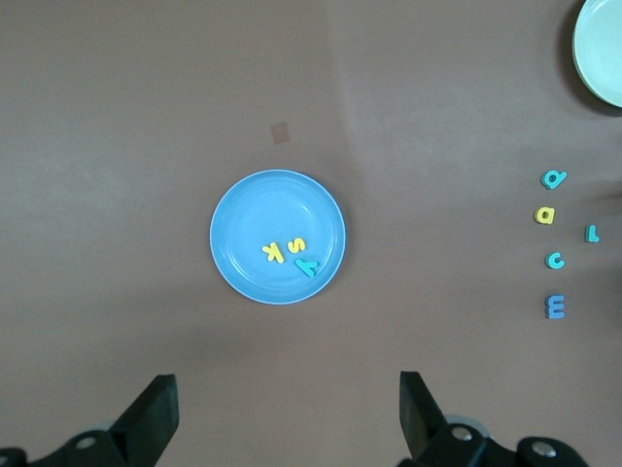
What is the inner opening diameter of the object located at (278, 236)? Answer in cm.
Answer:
18.6
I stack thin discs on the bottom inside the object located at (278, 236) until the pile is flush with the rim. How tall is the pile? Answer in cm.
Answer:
1.6
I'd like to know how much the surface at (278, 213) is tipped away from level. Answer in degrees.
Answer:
1
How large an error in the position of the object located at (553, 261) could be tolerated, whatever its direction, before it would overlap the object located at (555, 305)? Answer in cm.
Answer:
4.0
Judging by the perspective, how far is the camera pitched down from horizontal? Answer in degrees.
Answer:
85
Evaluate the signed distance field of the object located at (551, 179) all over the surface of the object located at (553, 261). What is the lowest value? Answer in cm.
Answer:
9.5
